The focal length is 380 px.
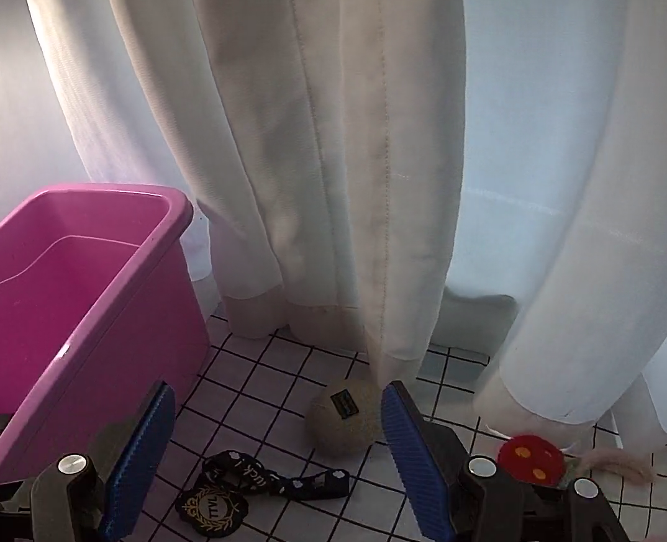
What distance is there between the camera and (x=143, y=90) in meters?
0.229

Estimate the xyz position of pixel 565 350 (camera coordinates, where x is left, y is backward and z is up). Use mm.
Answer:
(-158, -221, -49)

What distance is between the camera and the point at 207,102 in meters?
0.238

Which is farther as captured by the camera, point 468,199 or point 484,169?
point 468,199

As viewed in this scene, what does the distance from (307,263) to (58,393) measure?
0.701ft

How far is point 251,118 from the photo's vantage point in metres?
0.239

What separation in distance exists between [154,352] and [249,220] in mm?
137

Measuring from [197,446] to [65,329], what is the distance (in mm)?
246

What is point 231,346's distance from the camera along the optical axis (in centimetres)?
41.1

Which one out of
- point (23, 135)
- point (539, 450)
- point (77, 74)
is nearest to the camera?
point (77, 74)

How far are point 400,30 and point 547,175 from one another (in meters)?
0.150

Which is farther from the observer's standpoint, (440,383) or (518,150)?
(440,383)

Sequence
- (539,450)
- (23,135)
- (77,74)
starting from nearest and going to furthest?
(77,74) < (539,450) < (23,135)

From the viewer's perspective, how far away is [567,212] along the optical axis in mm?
239

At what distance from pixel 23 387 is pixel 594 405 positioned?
0.593 m

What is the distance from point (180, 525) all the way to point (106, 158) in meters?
0.354

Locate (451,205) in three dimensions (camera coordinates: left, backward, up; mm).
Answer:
(-67, -209, 38)

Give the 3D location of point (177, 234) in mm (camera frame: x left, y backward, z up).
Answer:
(114, -264, 28)

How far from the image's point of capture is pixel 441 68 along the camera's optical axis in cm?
15.7

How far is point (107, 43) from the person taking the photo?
21.2 centimetres

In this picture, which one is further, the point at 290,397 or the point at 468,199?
the point at 290,397

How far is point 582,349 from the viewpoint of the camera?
209mm

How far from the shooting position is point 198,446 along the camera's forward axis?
32.4 cm
